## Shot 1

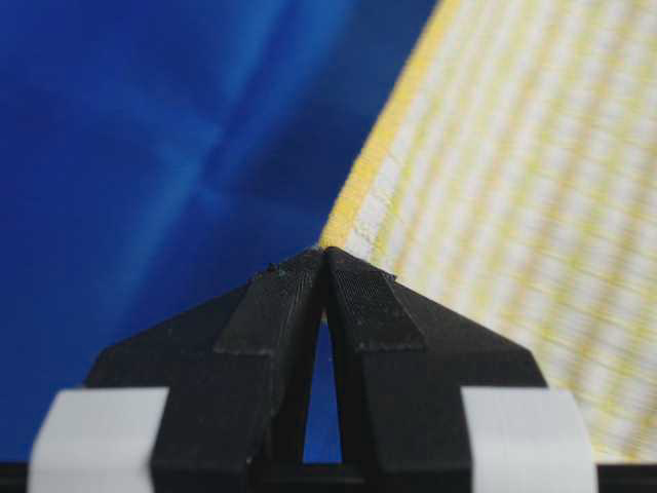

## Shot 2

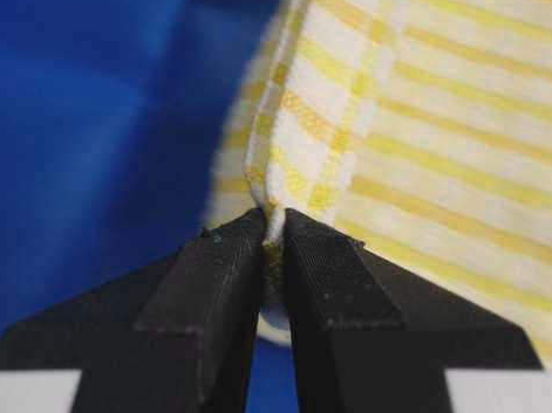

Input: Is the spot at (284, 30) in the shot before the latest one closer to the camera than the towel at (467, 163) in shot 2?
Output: Nope
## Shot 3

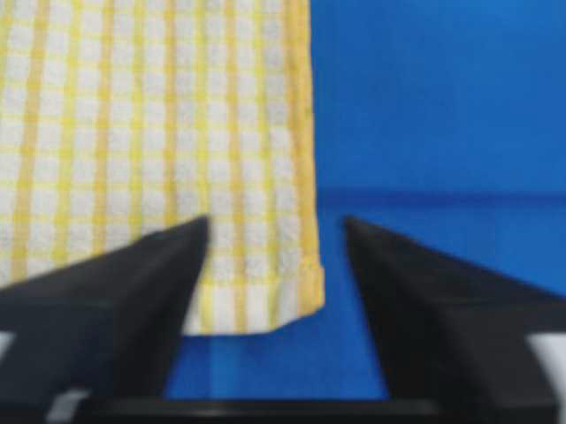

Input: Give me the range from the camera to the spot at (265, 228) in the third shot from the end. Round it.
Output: Around 9 inches
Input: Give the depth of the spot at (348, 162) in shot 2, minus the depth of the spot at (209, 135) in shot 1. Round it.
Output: -2 inches
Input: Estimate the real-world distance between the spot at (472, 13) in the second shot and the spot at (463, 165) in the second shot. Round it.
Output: Around 2 inches
